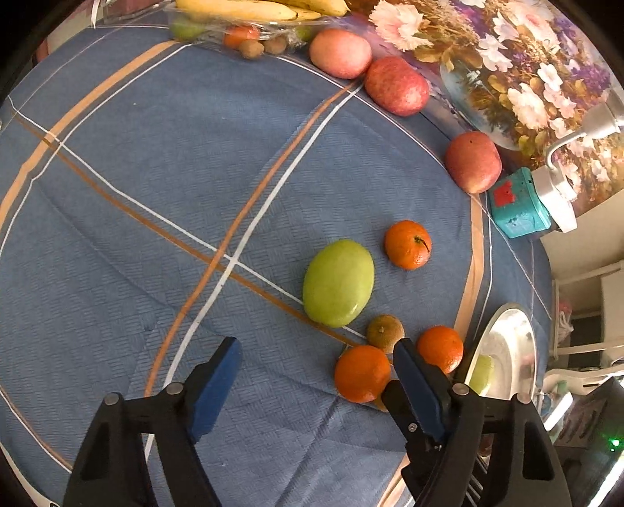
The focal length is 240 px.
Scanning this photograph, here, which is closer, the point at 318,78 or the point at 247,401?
the point at 247,401

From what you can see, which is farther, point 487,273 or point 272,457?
point 487,273

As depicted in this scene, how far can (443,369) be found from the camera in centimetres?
15.2

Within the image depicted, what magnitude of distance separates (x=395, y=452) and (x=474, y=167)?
0.979 feet

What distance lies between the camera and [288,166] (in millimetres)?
162

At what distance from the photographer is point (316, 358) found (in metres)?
0.144

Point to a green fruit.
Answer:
(338, 283)

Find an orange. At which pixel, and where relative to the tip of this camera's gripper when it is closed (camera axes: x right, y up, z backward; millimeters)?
[363, 373], offset (27, -21, 5)

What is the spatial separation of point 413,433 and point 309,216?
150 mm

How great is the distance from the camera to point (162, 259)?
0.120 meters

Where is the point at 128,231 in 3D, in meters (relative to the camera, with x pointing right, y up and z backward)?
(-0.115, 0.026, -0.113)

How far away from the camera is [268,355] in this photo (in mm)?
134

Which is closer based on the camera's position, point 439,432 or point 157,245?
point 439,432

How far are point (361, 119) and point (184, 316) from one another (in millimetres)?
230

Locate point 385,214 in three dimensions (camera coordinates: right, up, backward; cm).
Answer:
(5.7, 4.8, -18.5)

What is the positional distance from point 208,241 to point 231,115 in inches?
4.27

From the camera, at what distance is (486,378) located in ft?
0.528

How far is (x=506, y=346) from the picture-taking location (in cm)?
23.3

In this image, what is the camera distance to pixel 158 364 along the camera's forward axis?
109mm
